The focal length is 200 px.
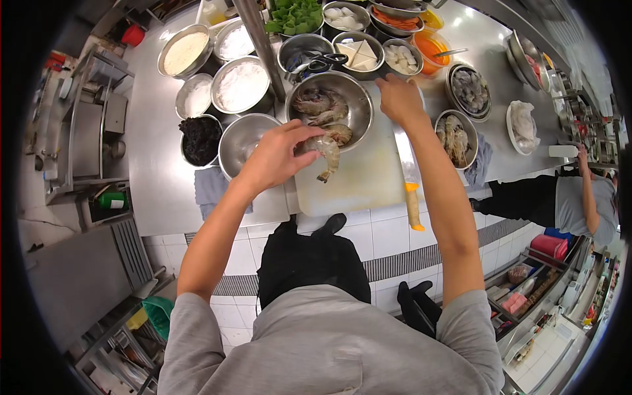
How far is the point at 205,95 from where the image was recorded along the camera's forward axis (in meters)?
0.436

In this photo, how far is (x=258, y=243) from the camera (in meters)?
1.367

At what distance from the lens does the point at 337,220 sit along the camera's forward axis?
4.383 ft

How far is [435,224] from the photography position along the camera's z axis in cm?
31.2

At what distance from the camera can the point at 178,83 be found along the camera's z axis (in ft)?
1.527

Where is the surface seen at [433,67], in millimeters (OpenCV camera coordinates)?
(359, -419, 505)

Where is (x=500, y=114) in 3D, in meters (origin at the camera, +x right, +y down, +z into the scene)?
(0.744, -0.337, 0.563)

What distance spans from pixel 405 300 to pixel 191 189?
153.9 centimetres

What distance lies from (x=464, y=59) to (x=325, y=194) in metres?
0.731

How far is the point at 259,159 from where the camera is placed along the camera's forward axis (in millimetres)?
277

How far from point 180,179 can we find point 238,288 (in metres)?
1.162

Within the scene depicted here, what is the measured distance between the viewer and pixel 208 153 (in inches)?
16.43

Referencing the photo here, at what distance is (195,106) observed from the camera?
441 millimetres

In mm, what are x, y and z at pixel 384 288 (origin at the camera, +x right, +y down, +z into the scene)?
(481, 770, 1467)

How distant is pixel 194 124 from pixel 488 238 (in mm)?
2402

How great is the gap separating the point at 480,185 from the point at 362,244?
3.243 feet

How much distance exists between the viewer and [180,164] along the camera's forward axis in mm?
493

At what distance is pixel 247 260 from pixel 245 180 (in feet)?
4.209
